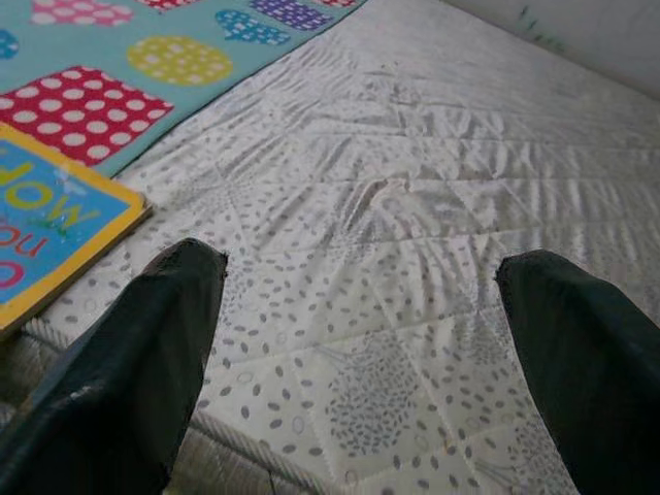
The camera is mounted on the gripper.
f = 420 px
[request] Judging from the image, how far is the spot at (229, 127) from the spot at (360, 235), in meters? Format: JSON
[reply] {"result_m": 0.203}
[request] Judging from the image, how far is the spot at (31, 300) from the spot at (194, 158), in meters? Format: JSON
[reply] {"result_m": 0.210}
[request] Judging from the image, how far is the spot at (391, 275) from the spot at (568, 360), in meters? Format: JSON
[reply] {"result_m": 0.325}
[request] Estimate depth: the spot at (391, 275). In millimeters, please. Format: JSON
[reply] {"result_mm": 399}
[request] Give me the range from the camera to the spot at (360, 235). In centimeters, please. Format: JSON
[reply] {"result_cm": 42.5}
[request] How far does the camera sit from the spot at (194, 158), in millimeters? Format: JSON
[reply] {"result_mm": 435}
